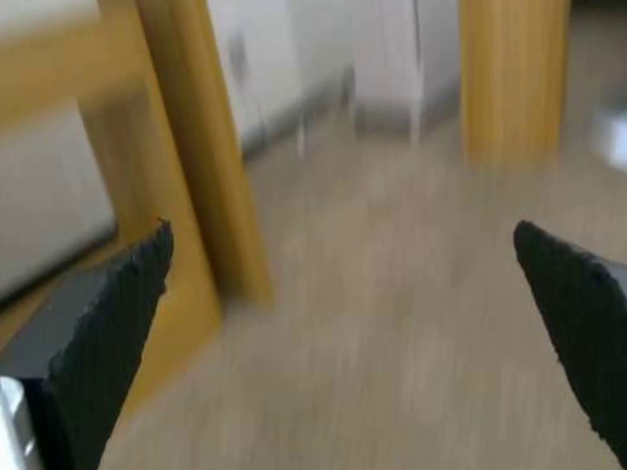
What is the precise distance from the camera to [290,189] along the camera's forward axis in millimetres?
1314

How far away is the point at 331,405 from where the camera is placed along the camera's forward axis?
0.66 m

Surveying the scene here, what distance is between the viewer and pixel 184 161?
87.3cm

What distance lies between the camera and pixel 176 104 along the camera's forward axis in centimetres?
82.0

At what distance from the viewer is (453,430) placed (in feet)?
1.95

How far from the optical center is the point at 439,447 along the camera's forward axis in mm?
578

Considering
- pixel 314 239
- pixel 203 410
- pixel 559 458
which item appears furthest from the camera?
pixel 314 239

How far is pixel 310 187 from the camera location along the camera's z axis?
1292 mm

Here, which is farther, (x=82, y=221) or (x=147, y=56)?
(x=82, y=221)

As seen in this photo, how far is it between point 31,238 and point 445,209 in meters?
1.14

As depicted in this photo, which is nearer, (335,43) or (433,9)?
(433,9)

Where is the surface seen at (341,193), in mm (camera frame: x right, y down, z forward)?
(78, -88, 1217)

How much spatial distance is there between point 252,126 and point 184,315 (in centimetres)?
94.4

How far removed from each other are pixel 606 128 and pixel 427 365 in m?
0.84

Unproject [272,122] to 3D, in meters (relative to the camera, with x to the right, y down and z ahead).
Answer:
(-0.166, -0.342, 1.709)

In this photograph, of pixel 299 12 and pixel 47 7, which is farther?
pixel 299 12

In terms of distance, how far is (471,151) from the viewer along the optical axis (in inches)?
46.64

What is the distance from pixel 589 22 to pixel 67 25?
2.25 m

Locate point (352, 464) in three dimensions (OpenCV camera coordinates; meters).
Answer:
(0.053, 0.239, 0.582)

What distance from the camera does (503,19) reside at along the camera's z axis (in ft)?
3.34

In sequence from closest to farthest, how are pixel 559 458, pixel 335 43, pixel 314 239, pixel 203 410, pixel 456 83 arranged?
pixel 559 458 < pixel 203 410 < pixel 314 239 < pixel 456 83 < pixel 335 43

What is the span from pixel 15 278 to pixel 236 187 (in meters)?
0.79

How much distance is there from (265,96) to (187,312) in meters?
1.01
